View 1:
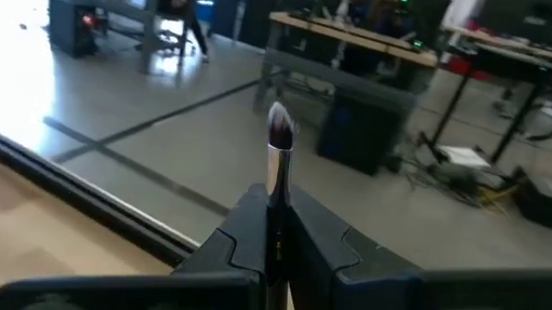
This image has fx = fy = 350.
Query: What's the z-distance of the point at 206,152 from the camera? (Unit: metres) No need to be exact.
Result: Roughly 2.2 m.
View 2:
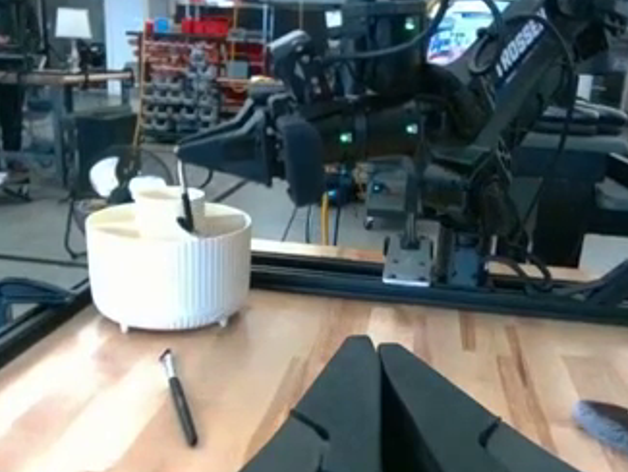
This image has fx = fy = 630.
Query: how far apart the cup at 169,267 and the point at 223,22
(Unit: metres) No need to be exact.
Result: About 4.4 m apart.
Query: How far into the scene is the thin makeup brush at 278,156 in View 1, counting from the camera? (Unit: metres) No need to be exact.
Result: About 0.1 m.
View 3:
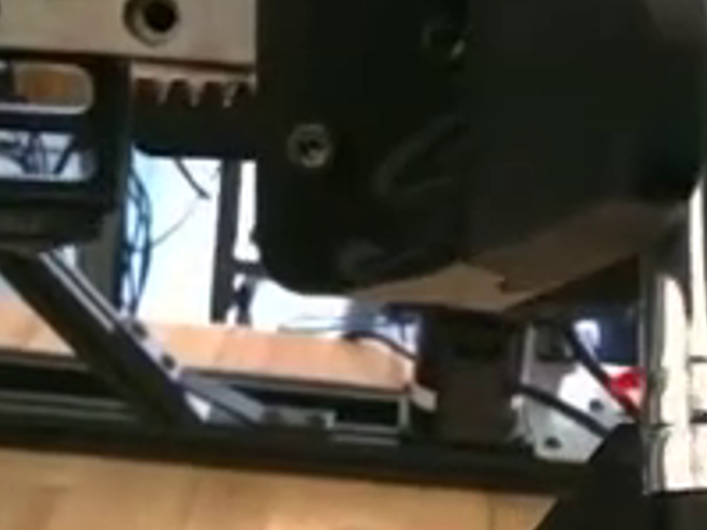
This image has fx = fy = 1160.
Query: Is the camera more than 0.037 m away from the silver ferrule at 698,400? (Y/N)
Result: Y
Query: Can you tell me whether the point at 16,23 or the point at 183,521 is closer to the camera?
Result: The point at 16,23, I think.
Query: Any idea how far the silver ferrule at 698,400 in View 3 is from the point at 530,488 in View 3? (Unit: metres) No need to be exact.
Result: approx 0.5 m
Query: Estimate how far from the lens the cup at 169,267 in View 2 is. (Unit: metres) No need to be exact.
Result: I'd say 0.5 m.
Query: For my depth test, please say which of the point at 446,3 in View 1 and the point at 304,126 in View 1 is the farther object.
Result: I think the point at 446,3 in View 1.
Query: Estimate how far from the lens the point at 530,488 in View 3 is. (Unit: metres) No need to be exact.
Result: It's about 0.6 m away.
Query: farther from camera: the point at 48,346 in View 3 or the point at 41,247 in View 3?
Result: I think the point at 48,346 in View 3.
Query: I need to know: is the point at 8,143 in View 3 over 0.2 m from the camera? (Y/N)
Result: N
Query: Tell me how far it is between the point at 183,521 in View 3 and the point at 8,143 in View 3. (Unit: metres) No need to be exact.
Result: The distance is about 0.4 m.
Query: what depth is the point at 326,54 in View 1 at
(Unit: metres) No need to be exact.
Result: That's 2.7 m.
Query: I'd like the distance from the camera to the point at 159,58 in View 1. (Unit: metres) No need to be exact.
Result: Somewhere near 3.6 m.
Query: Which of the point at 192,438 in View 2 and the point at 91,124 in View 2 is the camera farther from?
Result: Probably the point at 91,124 in View 2.
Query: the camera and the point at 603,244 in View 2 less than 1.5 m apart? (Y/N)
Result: Y
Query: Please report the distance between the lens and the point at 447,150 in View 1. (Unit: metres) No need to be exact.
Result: It's about 2.9 m away.
